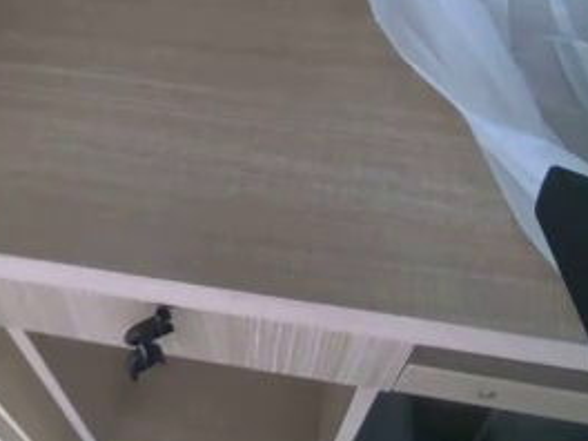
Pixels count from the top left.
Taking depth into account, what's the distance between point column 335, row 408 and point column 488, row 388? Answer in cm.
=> Just about 28.1 centimetres.
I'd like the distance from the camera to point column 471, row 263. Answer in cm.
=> The camera is 37.2 centimetres from point column 471, row 263.
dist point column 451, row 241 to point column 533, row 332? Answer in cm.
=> approx 5.7 centimetres
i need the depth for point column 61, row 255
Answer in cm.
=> 35.6 centimetres or so.
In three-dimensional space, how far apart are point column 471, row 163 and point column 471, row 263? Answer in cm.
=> Around 6.1 centimetres, point to point.
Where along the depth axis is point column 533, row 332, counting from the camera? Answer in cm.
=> 35.8 centimetres, roughly.
